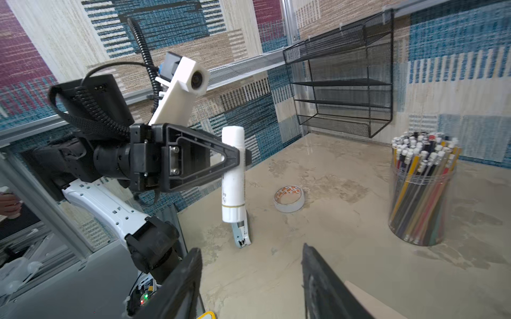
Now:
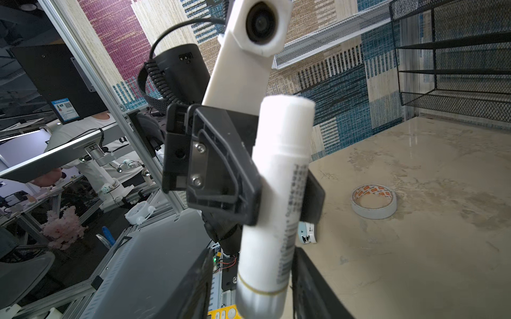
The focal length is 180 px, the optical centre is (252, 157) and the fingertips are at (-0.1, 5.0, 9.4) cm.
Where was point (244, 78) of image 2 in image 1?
[182, 106]
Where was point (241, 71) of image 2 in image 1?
[182, 102]
